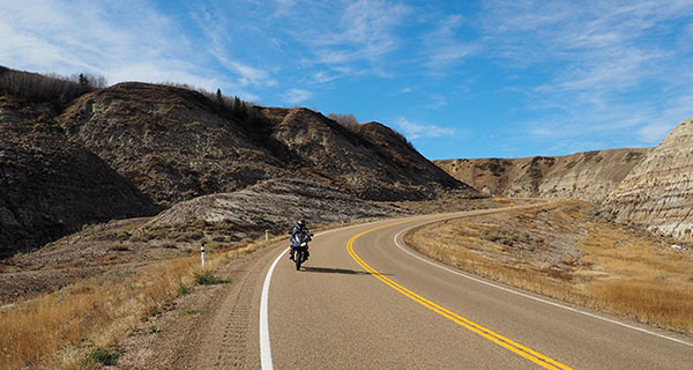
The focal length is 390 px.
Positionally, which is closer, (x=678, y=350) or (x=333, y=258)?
(x=678, y=350)

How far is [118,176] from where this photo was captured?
48406mm

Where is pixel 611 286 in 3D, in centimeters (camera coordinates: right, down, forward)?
(1151, 439, 1692)

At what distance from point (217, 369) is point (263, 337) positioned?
1.38m

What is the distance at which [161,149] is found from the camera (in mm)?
60469

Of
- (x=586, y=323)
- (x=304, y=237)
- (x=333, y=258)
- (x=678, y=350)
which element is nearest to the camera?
(x=678, y=350)

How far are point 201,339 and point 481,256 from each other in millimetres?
21299

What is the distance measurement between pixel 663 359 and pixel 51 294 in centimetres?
1911

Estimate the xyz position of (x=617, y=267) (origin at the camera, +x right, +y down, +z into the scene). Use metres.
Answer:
(17.54, 5.35, 25.23)

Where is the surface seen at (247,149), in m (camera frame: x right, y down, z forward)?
(-17.71, -6.32, 69.88)

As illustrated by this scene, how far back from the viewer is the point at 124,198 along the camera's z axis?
4500 centimetres

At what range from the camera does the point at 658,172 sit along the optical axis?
54.5 metres

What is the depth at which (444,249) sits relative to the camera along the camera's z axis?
2400 centimetres

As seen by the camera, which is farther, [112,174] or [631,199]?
[631,199]

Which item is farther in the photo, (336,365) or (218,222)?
(218,222)

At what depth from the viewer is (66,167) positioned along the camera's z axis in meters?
42.2

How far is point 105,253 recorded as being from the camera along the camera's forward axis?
2484 cm

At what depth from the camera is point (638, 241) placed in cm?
3975

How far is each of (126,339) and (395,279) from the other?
8174 millimetres

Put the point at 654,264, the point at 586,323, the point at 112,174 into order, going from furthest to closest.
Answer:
the point at 112,174 → the point at 654,264 → the point at 586,323

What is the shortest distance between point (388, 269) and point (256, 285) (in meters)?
5.60

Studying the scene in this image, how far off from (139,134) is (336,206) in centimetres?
3492

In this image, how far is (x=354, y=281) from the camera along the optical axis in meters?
11.8
